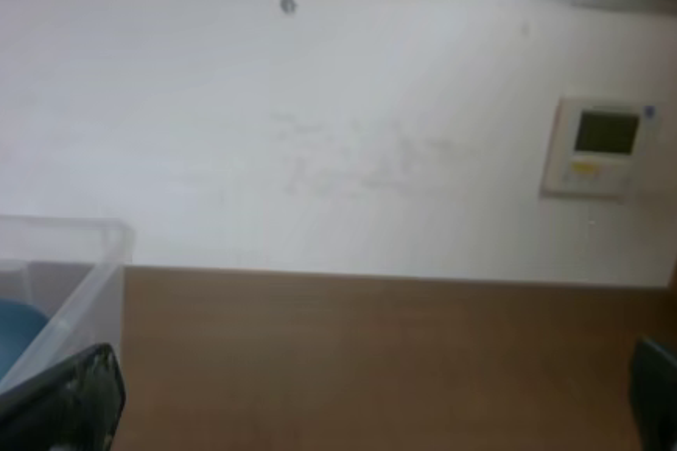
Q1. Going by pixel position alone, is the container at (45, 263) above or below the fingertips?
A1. In the photo, the container at (45, 263) is above the fingertips.

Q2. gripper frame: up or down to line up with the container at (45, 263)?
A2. Move the gripper down.

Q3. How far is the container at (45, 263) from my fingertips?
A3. 17.1 inches, roughly.

